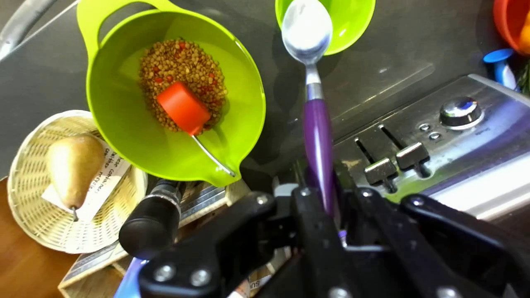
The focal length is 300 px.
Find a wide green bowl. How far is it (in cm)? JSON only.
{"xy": [122, 128], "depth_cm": 35.5}
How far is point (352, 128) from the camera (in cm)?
42.8
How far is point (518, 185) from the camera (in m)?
0.26
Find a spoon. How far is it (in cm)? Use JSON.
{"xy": [318, 128], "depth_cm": 16.7}
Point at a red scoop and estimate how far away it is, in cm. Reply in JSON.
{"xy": [182, 105], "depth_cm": 34.4}
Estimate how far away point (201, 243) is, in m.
0.09
